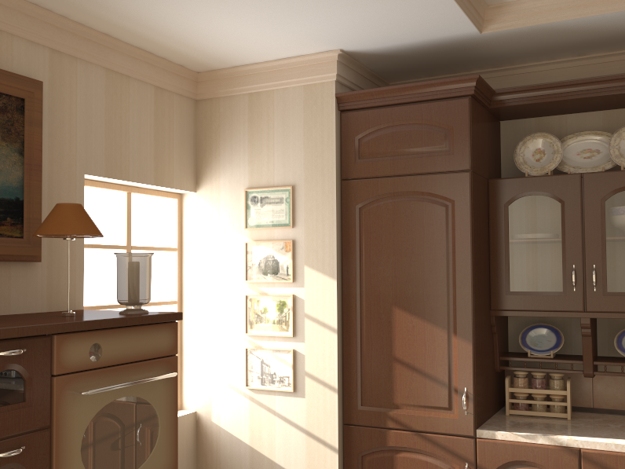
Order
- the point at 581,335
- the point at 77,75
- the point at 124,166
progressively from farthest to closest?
1. the point at 581,335
2. the point at 124,166
3. the point at 77,75

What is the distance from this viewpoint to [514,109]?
10.6ft

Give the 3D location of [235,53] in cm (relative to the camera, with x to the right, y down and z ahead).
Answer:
(-35, -83, 320)

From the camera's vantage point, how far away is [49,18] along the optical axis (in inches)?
106

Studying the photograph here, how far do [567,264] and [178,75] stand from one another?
2.02 meters

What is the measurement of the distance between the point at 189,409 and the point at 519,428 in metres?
1.60

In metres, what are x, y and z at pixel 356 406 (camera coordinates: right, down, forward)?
(0.20, 0.77, 3.13)

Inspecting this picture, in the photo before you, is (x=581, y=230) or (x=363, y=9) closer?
(x=363, y=9)

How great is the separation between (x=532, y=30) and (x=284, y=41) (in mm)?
1050

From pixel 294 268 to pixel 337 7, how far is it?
120 centimetres

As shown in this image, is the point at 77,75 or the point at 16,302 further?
the point at 77,75

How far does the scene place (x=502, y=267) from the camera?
3.15 m

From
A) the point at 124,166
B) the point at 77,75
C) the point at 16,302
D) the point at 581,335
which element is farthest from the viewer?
the point at 581,335

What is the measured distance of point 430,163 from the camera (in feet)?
9.92

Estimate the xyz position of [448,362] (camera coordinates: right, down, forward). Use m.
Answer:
(0.58, 0.54, 2.95)

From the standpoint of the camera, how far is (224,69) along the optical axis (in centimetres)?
344

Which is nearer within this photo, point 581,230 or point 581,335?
point 581,230

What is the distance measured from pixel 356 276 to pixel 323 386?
53 centimetres

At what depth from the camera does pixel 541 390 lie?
10.3ft

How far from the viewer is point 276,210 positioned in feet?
10.9

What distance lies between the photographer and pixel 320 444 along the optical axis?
3162mm

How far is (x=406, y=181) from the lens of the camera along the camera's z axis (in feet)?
10.1

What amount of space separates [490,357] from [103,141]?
196 centimetres
